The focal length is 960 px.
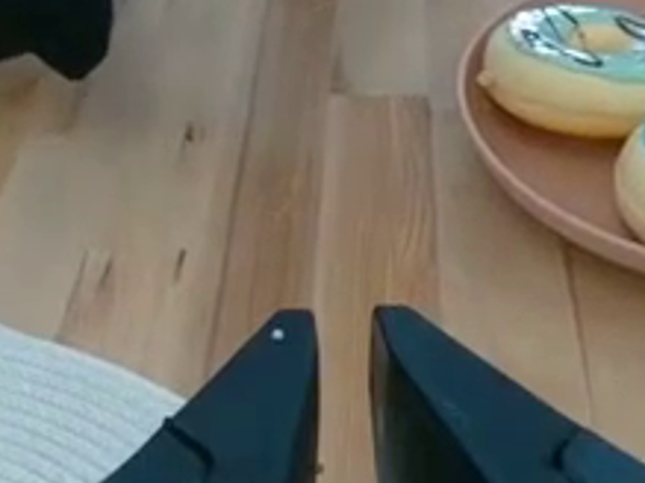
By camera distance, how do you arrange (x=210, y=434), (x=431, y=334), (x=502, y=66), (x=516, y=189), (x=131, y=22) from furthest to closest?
(x=131, y=22), (x=502, y=66), (x=516, y=189), (x=431, y=334), (x=210, y=434)

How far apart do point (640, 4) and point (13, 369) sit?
30.0cm

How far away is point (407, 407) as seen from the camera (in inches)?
3.45

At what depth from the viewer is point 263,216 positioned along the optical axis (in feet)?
1.200

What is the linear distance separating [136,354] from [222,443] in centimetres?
25.3

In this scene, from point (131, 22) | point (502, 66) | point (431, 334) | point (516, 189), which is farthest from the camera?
point (131, 22)

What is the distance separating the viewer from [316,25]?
1.529ft

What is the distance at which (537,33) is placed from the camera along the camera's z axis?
1.234ft

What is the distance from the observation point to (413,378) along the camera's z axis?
8.7 cm

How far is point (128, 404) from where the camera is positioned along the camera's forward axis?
11.79 inches

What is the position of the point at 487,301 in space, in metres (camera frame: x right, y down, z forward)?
(0.055, 0.020, 0.330)

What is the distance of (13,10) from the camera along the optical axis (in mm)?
378

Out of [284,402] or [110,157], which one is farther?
[110,157]

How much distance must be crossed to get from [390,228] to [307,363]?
0.271m

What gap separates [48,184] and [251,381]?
32.0 centimetres

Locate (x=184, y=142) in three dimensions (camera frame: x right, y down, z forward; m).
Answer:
(-0.059, -0.042, 0.401)

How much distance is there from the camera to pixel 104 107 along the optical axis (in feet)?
1.390

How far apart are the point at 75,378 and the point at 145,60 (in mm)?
192

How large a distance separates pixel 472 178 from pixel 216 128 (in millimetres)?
112

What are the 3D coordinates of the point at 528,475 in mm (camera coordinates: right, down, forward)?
(14, 16, 69)

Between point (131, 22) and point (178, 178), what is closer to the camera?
point (178, 178)

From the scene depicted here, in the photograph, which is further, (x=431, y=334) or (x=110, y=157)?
(x=110, y=157)

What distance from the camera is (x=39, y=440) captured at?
0.955 feet
